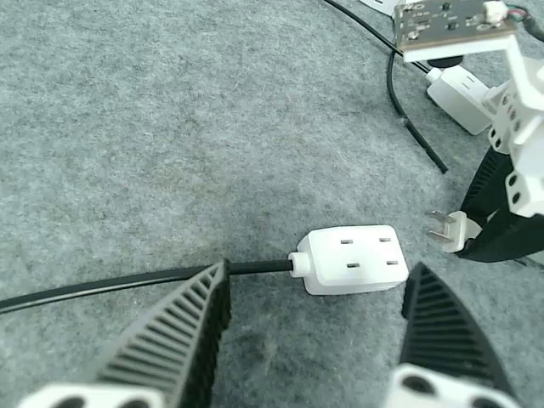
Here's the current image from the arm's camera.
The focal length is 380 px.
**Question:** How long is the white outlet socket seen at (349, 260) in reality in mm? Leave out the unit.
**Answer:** 55

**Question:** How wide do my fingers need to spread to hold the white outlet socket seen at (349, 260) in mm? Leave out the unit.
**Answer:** 32

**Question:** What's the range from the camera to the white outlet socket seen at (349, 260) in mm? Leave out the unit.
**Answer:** 178

